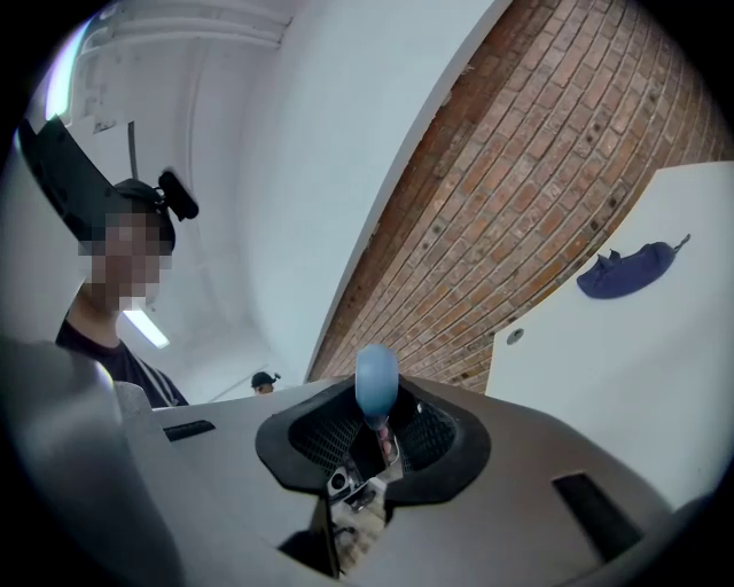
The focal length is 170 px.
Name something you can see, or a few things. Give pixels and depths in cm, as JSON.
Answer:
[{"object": "knife", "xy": [377, 385], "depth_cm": 9.1}]

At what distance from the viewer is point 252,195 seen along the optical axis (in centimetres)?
119.1

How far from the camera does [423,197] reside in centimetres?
60.7

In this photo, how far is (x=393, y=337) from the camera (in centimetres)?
100.0

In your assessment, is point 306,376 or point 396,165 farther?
point 306,376

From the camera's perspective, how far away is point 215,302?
211.5 cm

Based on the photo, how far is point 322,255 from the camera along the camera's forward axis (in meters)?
0.896

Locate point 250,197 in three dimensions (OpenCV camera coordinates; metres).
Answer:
(-1.064, -0.828, 1.229)

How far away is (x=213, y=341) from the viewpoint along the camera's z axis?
8.071 feet

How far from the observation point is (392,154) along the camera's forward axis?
0.482 m

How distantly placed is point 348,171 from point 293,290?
38.39 inches

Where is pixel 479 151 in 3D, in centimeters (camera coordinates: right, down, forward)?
(35.8, -46.4, 42.4)

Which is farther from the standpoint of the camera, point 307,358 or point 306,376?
point 306,376

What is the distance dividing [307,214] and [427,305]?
770 mm

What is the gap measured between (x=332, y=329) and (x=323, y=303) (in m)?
0.417

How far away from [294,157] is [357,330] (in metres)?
1.141

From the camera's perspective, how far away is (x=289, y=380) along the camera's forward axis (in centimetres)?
262.1
